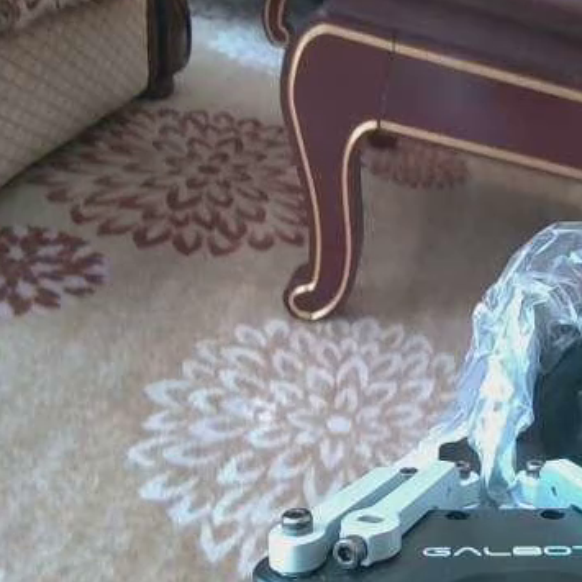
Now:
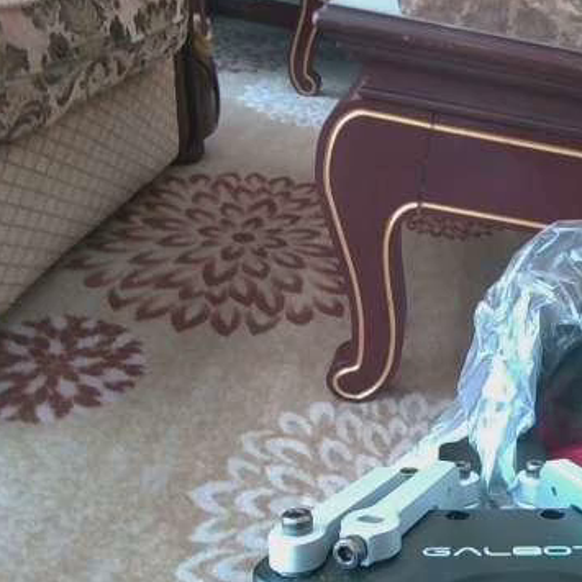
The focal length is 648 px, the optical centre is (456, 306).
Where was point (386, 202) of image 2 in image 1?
[346, 121]
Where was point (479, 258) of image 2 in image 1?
[440, 205]
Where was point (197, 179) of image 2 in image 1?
[165, 113]
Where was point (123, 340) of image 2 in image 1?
[85, 251]
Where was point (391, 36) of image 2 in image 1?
out of view
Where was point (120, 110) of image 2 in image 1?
[90, 31]
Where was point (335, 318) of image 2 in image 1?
[295, 247]
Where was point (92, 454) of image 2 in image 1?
[50, 348]
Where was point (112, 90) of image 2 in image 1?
[82, 7]
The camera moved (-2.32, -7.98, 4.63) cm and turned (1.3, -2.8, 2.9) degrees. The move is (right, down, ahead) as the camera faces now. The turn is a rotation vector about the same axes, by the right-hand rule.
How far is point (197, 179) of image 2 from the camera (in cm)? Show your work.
Same point in image 1: (165, 113)
Lens distortion: small
With the camera's turn undone = (165, 113) rotated by (-1.3, 2.8, -2.9) degrees = (195, 146)
Shift in y = 146 - 179 = -33 px
Pixels from centre = 146 - 306 = -160 px
Depth = (focal length × move down - pixels from centre × move ahead) / shift = (648 × (-7.98) - (-160) × 4.63) / (-33) = (-5171.04 - (-740.8)) / (-33) = -4430.24 / (-33) = 134.2 cm
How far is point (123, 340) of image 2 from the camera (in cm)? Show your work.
Same point in image 1: (85, 251)
Lens distortion: small
With the camera's turn undone = (85, 251) rotated by (-1.3, 2.8, -2.9) degrees = (125, 285)
Shift in y = 285 - 340 = -55 px
Pixels from centre = 285 - 306 = -21 px
Depth = (focal length × move down - pixels from centre × move ahead) / shift = (648 × (-7.98) - (-21) × 4.63) / (-55) = (-5171.04 - (-97.23)) / (-55) = -5073.81 / (-55) = 92.3 cm
